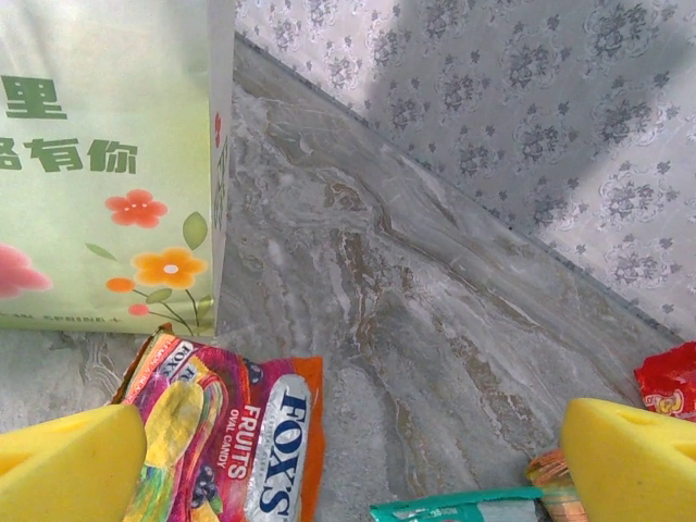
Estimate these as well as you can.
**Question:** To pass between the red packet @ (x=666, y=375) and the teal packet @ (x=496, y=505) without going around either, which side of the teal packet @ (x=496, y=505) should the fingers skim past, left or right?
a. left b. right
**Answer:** b

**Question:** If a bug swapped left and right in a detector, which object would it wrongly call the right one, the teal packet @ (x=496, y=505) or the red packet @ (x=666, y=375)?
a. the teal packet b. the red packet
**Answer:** a

